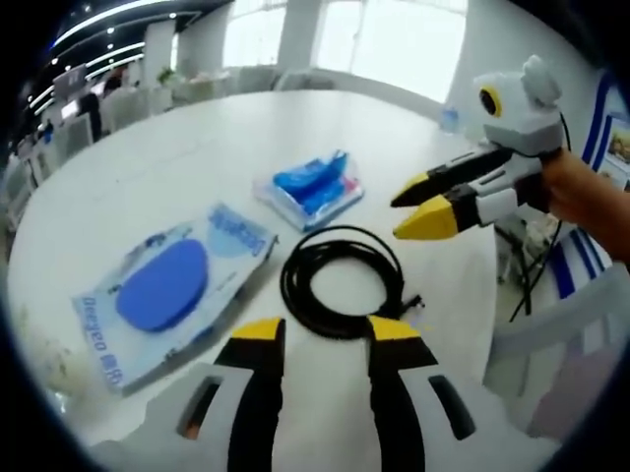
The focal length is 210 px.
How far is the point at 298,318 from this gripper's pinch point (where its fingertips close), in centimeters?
4.0

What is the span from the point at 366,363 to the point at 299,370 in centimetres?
5.2

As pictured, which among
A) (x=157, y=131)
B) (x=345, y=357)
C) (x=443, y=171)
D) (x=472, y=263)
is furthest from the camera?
(x=157, y=131)

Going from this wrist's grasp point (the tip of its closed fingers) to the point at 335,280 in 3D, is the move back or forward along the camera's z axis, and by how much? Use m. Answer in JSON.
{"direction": "forward", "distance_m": 0.066}

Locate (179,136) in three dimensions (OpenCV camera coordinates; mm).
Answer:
(-365, -241, 398)

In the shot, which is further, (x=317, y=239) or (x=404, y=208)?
(x=404, y=208)

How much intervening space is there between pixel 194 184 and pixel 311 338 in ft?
0.861

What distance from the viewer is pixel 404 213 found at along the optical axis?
287mm

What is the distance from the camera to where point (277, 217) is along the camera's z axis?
0.239m

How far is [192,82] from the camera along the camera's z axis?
6.547ft

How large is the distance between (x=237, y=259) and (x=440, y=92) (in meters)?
2.328

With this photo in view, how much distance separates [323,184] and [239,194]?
0.112 m

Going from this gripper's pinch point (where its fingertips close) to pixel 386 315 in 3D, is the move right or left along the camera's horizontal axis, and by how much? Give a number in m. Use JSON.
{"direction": "right", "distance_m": 0.055}

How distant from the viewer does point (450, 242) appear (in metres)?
0.260

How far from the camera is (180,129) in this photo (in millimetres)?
436

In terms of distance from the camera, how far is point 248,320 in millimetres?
149

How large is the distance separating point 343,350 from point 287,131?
47.9cm

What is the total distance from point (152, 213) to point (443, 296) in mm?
367

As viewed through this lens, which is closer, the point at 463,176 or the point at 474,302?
the point at 463,176

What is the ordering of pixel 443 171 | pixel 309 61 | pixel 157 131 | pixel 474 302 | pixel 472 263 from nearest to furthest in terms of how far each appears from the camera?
pixel 443 171, pixel 474 302, pixel 472 263, pixel 157 131, pixel 309 61

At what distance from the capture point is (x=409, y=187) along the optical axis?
0.586 feet

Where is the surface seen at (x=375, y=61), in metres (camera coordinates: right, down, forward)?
(0.581, -1.891, 1.705)

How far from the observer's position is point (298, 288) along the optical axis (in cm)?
17.1

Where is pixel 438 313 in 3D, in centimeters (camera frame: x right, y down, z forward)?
(11.6, 8.3, 17.6)

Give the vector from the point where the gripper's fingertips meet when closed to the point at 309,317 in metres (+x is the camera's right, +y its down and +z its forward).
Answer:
(-0.008, 0.018, 0.031)

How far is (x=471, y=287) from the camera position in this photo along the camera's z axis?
204 millimetres
